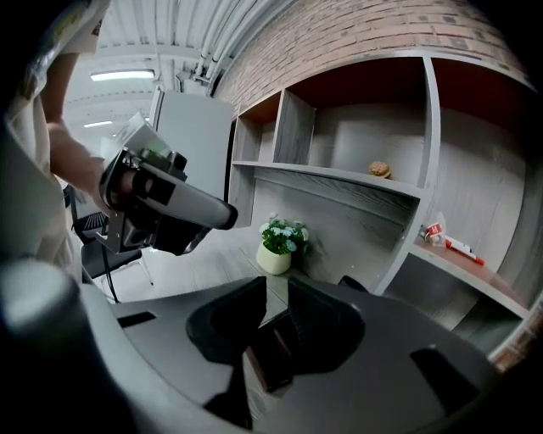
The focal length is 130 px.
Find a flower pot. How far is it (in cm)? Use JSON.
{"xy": [274, 264], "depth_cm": 39.6}
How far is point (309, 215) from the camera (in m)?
0.399
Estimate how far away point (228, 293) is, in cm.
7.0
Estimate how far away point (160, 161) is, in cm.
11.2
